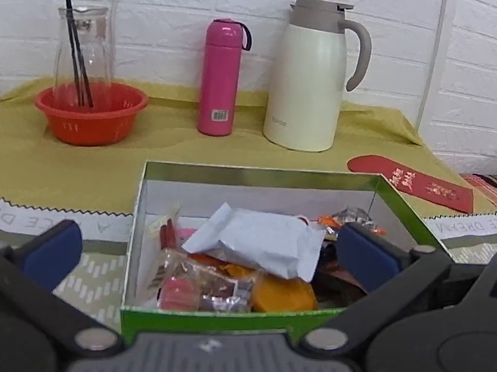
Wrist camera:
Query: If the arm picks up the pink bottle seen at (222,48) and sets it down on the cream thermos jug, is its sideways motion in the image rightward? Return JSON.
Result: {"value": "yes"}
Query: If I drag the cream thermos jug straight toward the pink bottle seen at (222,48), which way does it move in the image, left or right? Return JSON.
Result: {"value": "left"}
